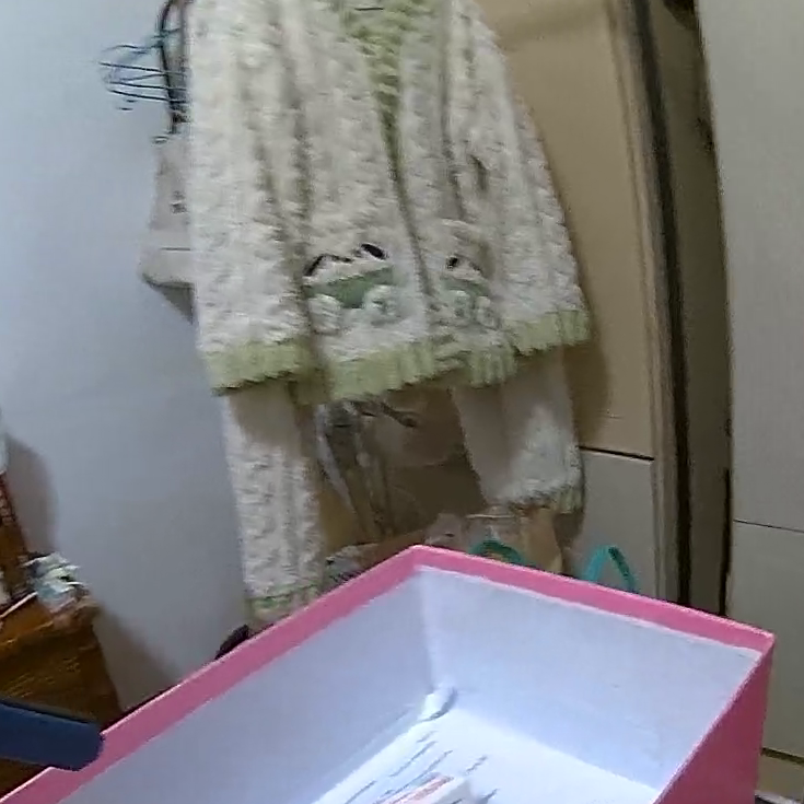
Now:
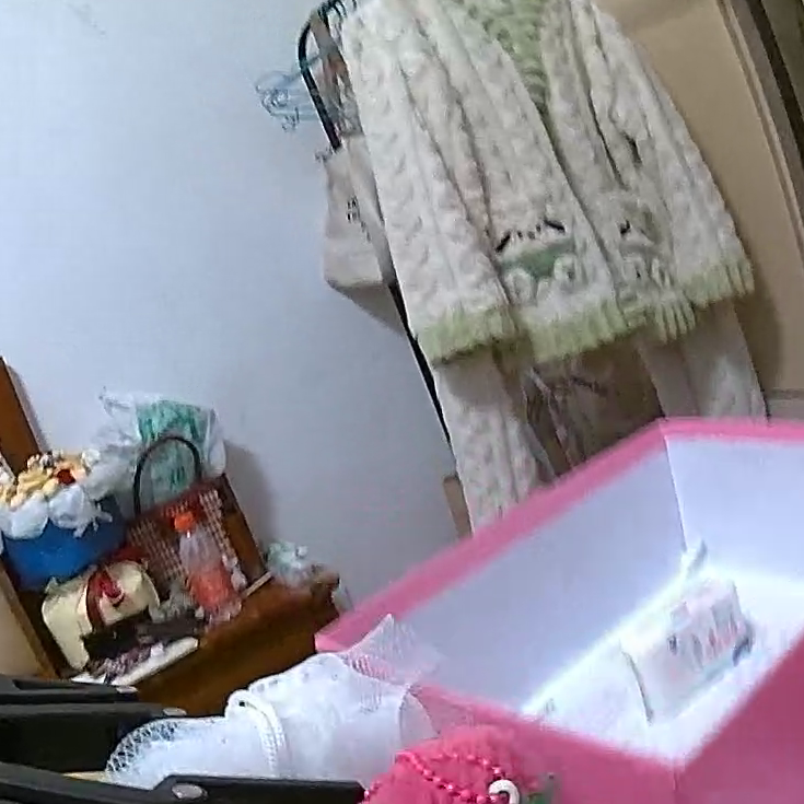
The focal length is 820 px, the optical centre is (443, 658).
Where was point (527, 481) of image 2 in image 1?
[307, 528]
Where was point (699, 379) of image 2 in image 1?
[513, 426]
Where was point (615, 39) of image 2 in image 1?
[488, 54]
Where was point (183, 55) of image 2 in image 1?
[38, 14]
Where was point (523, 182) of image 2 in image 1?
[349, 199]
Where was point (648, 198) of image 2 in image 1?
[487, 229]
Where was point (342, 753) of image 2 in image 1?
out of view
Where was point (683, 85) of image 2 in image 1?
[551, 112]
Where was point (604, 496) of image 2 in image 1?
[332, 639]
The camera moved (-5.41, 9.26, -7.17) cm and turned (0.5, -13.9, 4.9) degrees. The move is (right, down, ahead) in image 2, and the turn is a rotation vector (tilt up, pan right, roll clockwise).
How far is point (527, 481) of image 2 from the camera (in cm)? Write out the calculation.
In image 1: (307, 528)
Lens distortion: small
With the camera's turn undone = (307, 528) rotated by (-0.5, 13.9, -4.9) degrees = (497, 540)
Disparity in y = 540 - 481 = 59 px
Pixels from centre = 540 - 658 = -118 px
Depth = (focal length × move down - pixels from centre × move ahead) / disparity = (820 × 9.26 - (-118) × (-7.17)) / 59 = (7593.2 - 846.06) / 59 = 6747.14 / 59 = 114.4 cm
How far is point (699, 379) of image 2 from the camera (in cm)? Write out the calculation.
In image 1: (513, 426)
Lens distortion: too large to triangulate
Depth by eye ≈ 127.3 cm
